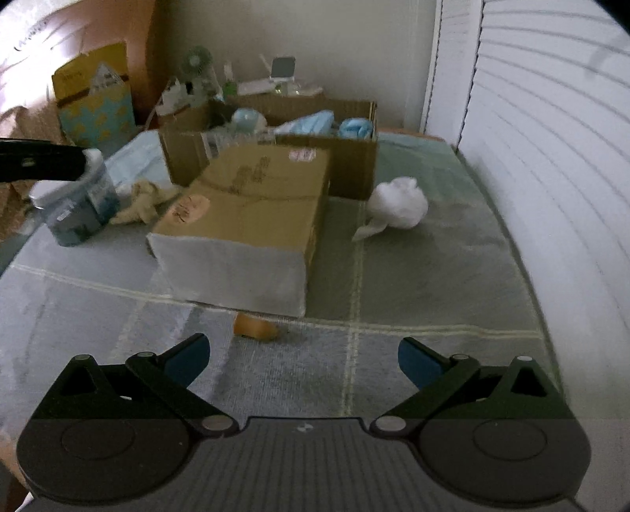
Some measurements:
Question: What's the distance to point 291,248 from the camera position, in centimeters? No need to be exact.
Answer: 15

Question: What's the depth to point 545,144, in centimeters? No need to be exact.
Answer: 19

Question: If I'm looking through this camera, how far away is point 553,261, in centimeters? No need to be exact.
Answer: 18

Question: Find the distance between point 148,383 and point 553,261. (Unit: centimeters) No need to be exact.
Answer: 28

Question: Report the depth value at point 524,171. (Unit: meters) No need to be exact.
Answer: 0.23

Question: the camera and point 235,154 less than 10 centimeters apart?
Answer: No.

